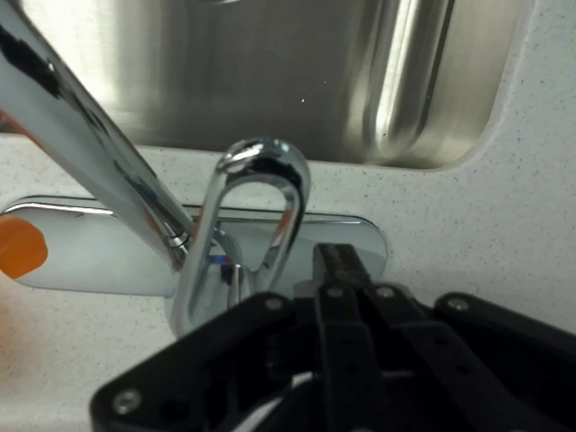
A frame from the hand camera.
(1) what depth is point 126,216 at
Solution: 0.192 m
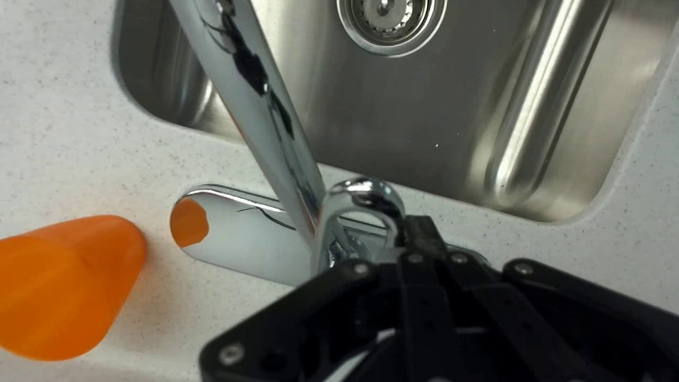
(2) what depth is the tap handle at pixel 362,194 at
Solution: 0.159 m
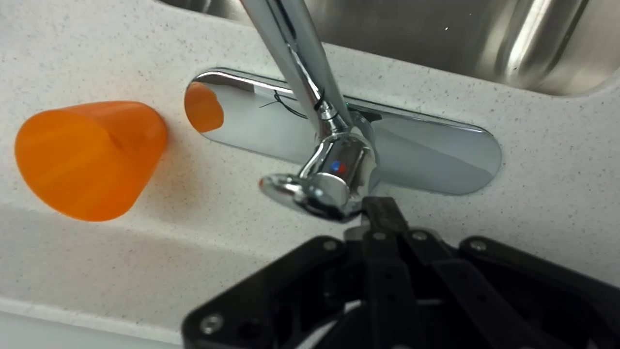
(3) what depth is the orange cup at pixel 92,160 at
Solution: 0.268 m
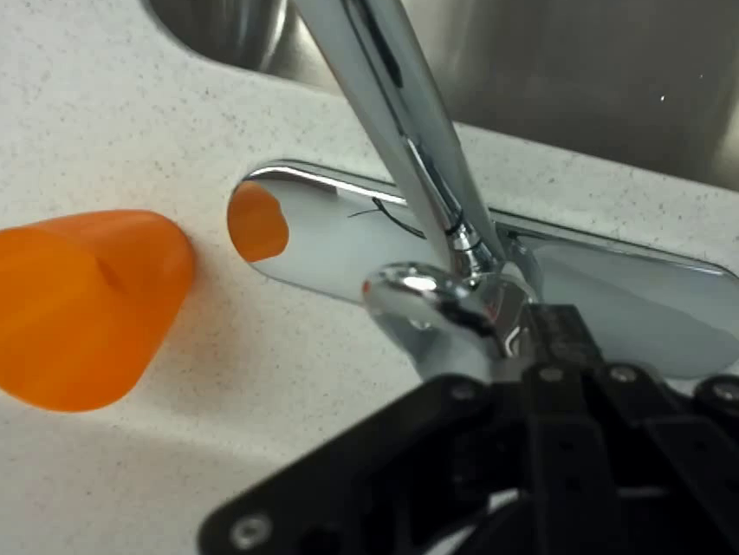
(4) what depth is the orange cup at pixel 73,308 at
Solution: 0.303 m
